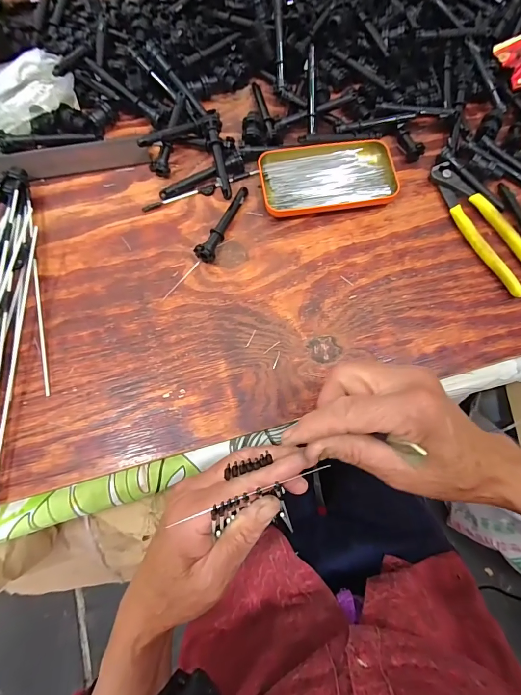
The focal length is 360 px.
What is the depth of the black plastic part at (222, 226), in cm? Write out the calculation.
Opposite edges: (243, 186), (204, 262)
Physical size: about 8.8 cm
Size in the image = sqrt((243 - 204)^2 + (262 - 186)^2) = 85 px
Depth = focal length * physical size / size in the image = 360 * 8.8 / 85 = 37.3 cm
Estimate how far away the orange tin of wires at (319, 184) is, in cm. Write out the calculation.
Opposite edges: (260, 187), (394, 168)
Physical size: about 14.6 cm
Size in the image = sqrt((394 - 260)^2 + (187 - 168)^2) = 135 px
Depth = focal length * physical size / size in the image = 360 * 14.6 / 135 = 38.9 cm
